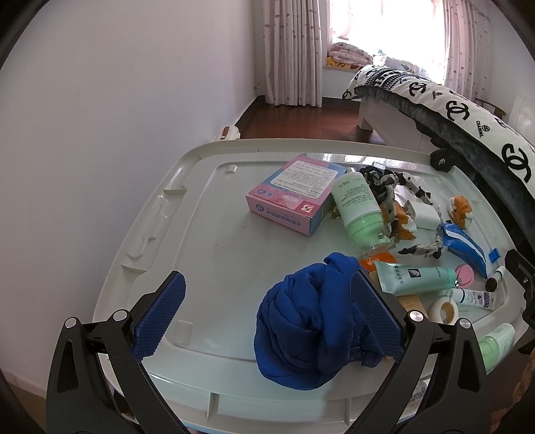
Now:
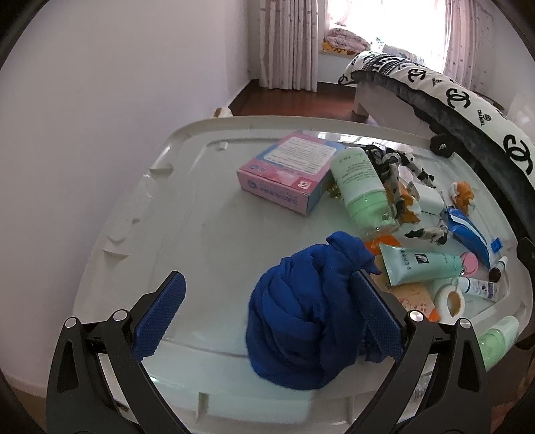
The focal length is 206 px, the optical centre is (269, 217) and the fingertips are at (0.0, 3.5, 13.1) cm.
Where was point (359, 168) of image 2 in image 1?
[357, 192]
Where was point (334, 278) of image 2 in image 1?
[328, 291]
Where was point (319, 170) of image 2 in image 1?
[321, 193]
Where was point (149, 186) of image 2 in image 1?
[164, 206]
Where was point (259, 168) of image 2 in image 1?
[266, 193]
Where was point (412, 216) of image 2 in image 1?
[408, 234]
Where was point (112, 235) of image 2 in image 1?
[130, 251]
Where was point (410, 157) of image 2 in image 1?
[407, 176]
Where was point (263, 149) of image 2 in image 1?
[270, 173]
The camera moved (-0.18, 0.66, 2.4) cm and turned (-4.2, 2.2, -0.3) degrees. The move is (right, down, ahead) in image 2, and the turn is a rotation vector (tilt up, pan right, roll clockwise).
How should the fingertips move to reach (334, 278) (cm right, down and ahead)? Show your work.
In image 1: (328, 291)
Lens distortion: too large to triangulate
Depth by eye ≈ 10.6 cm
Right of the camera ≈ 3.6 cm
Down from the camera ≈ 3.4 cm
Offset = (right, down, depth) - fingertips = (3.6, 3.4, 10.6) - (0.0, 3.5, 13.1) = (3.6, -0.1, -2.5) cm
Would the fingertips close on that exact spot? maybe
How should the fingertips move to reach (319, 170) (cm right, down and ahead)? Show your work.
In image 1: (321, 193)
Lens distortion: small
Corrected for the turn = (321, 193) rotated by (4.2, -2.2, 0.3) degrees = (313, 178)
Disparity in y = 178 - 170 = 8 px, too small to triangulate
Depth by eye ≈ 23.1 cm
Right of the camera ≈ 5.9 cm
Down from the camera ≈ -5.5 cm
Offset = (right, down, depth) - fingertips = (5.9, -5.5, 23.1) - (0.0, 3.5, 13.1) = (5.9, -9.0, 10.0) cm
Would the fingertips close on that exact spot? no
